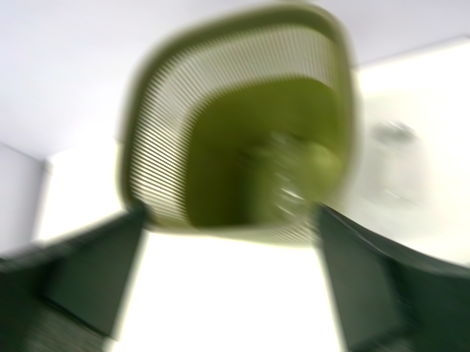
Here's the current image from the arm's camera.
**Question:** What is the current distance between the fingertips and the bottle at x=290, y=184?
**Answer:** 369 mm

